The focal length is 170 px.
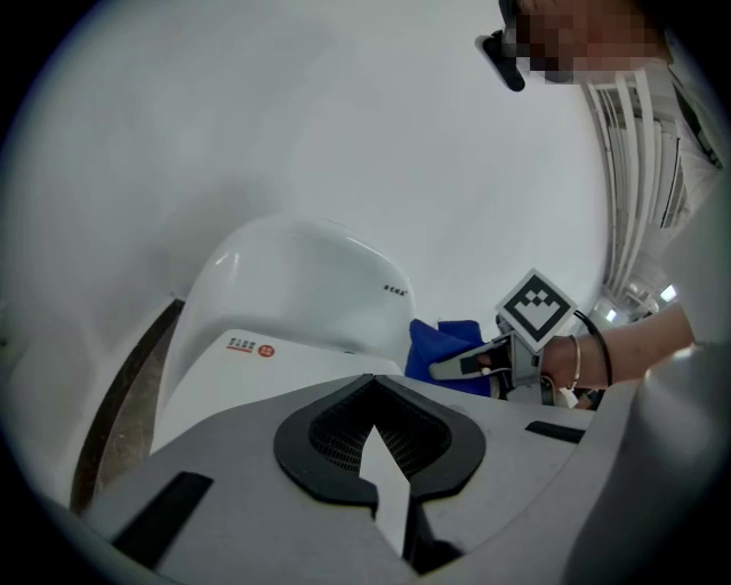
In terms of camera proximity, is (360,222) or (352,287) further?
(360,222)

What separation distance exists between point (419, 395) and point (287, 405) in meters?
0.065

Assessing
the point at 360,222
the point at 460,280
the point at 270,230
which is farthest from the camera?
the point at 460,280

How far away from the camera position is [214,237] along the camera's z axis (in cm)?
44.1

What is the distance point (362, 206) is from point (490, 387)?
0.544 meters

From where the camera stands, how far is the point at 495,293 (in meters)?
0.875

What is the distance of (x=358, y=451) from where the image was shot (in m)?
0.084

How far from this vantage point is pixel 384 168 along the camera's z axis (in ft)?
1.508

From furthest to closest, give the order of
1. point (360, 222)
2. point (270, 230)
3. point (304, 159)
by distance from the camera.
point (360, 222) > point (304, 159) > point (270, 230)

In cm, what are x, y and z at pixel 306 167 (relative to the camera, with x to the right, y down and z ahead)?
(-17.5, -35.2, 41.3)

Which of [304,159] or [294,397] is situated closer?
[294,397]

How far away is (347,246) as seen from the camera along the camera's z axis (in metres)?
0.278

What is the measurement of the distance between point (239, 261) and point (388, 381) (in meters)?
0.246

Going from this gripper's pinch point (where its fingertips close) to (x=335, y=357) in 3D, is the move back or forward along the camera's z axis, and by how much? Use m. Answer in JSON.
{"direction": "forward", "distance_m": 0.165}

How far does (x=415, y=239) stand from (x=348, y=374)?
52.0 centimetres

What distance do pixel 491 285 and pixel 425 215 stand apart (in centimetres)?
59.5

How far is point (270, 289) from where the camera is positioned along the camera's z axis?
24.8cm

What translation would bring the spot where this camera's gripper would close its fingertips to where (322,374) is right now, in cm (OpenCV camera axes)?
(-7.6, 7.0, 12.9)

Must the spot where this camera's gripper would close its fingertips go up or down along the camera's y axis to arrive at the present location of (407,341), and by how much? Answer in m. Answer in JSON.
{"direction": "down", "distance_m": 0.052}

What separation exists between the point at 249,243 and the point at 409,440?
27.4 centimetres

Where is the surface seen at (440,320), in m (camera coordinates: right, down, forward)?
(0.387, 0.157, 0.882)

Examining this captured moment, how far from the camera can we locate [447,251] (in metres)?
0.668

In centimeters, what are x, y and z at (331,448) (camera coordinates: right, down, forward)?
(-1.7, 7.5, 6.5)

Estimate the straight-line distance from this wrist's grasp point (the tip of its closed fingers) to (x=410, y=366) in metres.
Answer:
0.147

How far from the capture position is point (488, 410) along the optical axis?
0.061m

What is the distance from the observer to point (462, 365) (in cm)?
18.7

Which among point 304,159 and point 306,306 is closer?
point 306,306
